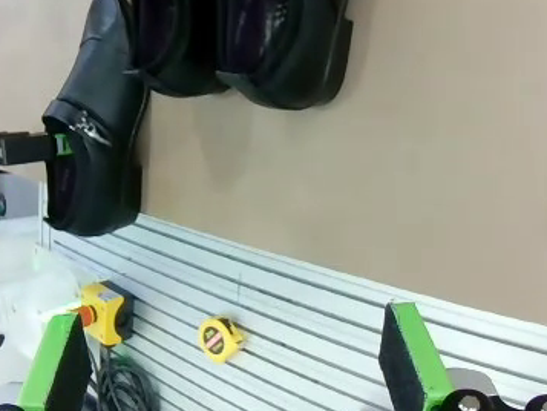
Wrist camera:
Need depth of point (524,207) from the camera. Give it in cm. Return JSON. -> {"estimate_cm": 35.9}
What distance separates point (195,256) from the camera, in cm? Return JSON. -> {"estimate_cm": 76.6}
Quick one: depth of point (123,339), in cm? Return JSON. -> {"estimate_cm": 85.8}
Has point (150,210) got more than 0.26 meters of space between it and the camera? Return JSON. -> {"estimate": true}
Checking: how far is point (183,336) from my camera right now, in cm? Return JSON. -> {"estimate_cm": 80.5}
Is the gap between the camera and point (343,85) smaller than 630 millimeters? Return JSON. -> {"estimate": true}
